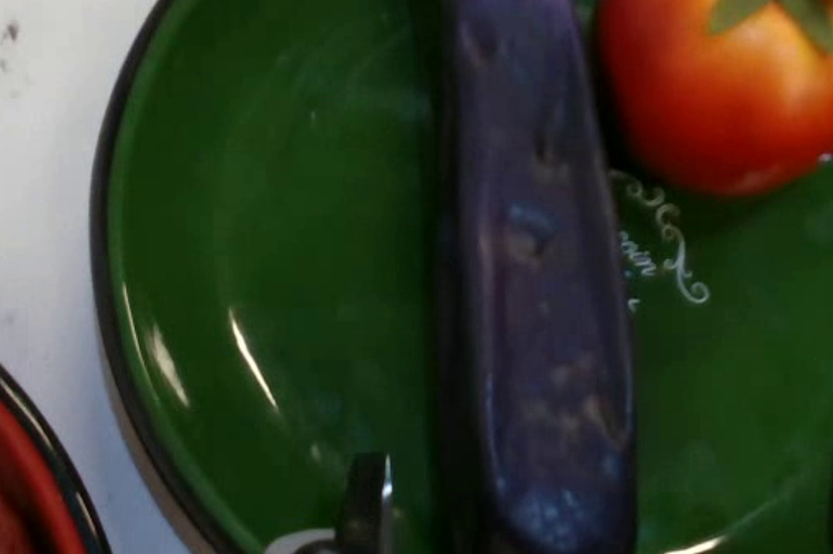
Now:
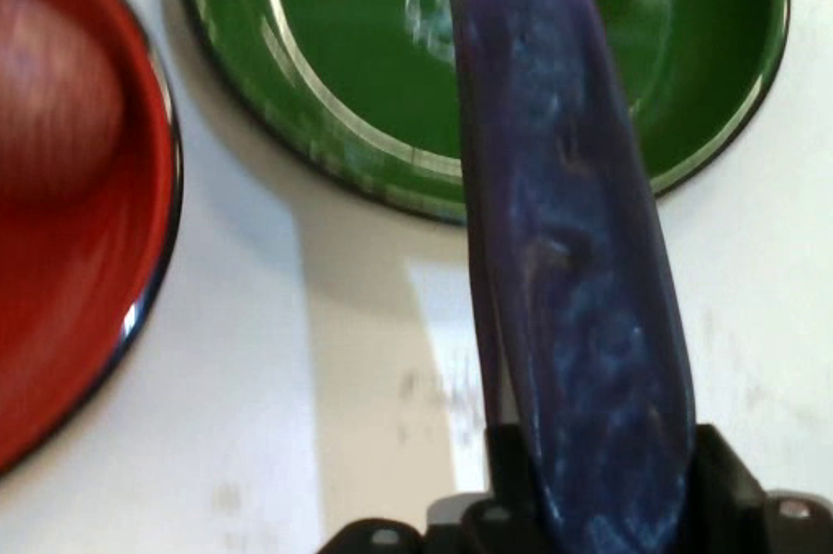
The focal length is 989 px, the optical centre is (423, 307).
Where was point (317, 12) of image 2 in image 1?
[330, 335]
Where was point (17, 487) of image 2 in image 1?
out of view
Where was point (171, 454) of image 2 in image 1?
out of view
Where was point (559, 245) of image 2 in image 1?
moved
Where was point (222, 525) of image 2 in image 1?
out of view
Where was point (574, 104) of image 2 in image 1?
moved
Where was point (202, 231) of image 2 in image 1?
out of view
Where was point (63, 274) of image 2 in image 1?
out of view
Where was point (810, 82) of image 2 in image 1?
out of view
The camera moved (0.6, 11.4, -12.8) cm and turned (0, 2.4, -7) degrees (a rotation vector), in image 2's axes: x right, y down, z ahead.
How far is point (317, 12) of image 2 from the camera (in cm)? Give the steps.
Same point in image 1: (330, 335)
Lens distortion: small
Without the rotation = (330, 335) rotated by (0, -2.4, 7) degrees = (285, 321)
Parallax in y = 321 - 12 = 309 px
Pixels from centre = 321 - 307 = 14 px
Depth = (focal length · move down - pixels from centre · move ahead) / parallax = (989 · 11.4 - 14 · (-12.8)) / 309 = (11274.6 - (-179.2)) / 309 = 11453.8 / 309 = 37.1 cm
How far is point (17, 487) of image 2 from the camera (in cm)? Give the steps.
Same point in image 1: out of view, so can't triangulate
Estimated depth ≈ 31.5 cm
